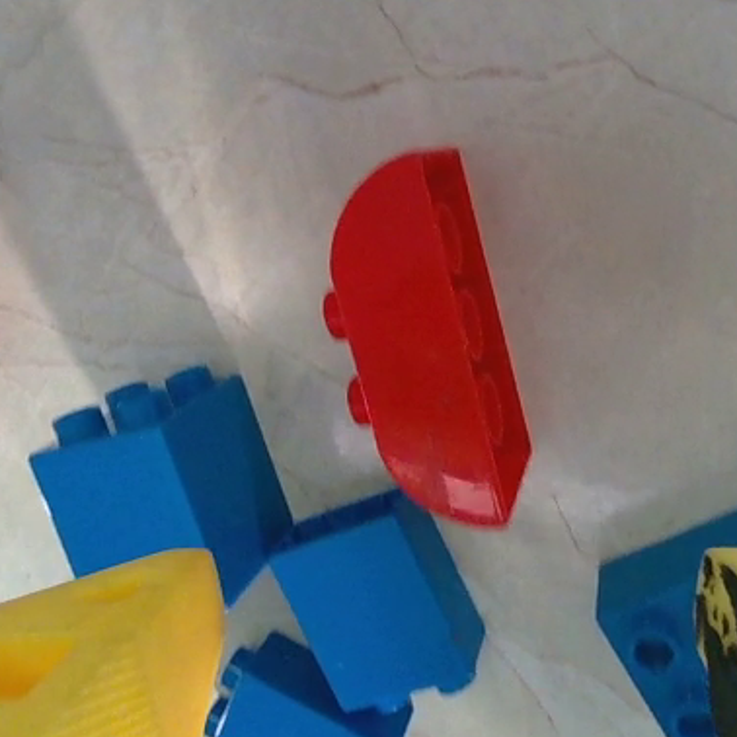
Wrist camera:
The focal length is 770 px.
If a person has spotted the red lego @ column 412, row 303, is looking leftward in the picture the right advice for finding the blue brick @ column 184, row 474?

yes

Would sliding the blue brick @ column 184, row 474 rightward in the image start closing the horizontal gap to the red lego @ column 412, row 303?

yes

